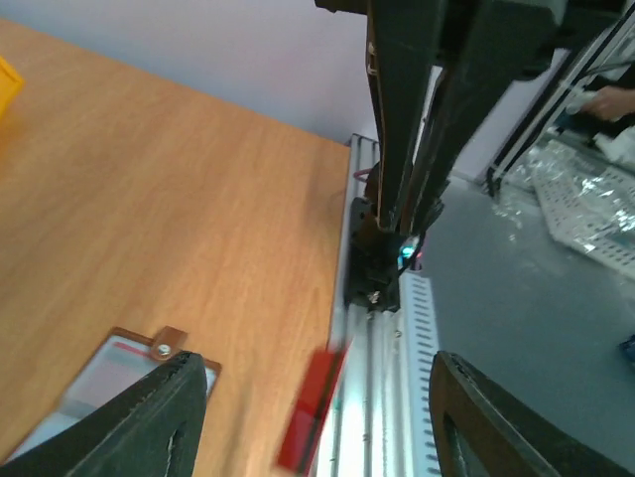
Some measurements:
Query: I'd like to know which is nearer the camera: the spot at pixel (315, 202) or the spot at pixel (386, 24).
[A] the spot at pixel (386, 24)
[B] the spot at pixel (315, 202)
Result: A
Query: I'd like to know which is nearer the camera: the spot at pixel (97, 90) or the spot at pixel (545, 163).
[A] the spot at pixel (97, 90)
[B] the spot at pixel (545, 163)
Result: A
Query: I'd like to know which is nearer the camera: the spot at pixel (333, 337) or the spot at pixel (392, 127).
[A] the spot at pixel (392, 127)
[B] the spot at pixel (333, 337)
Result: A
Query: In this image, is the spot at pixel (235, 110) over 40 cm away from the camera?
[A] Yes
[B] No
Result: A
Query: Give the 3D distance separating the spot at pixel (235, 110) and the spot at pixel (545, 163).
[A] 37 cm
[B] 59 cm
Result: B
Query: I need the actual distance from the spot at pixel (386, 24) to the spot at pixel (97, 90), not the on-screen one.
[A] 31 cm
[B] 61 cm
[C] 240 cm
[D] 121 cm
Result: B
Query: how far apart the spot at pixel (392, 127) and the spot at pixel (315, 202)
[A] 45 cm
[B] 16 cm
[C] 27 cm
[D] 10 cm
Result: A
